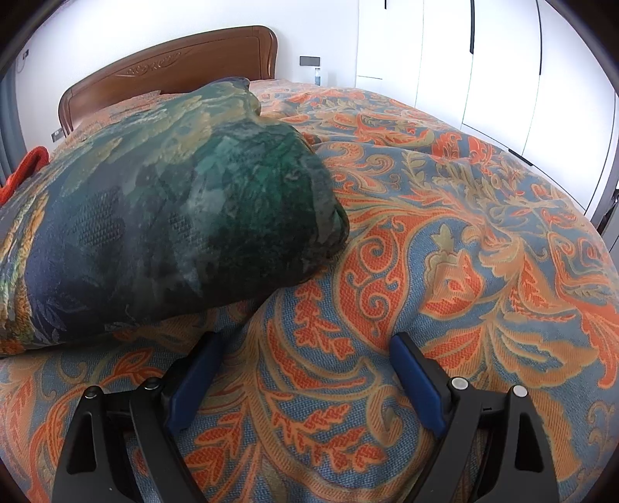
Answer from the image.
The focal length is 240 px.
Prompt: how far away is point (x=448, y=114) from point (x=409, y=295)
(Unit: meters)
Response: 1.428 m

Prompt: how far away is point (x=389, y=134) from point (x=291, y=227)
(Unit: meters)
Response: 0.228 m

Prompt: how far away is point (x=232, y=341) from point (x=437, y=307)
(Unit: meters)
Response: 0.103 m

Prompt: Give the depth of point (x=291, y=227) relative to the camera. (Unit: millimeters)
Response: 83 mm

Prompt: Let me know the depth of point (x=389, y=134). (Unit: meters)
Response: 0.233 m

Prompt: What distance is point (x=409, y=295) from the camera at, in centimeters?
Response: 10.9 cm

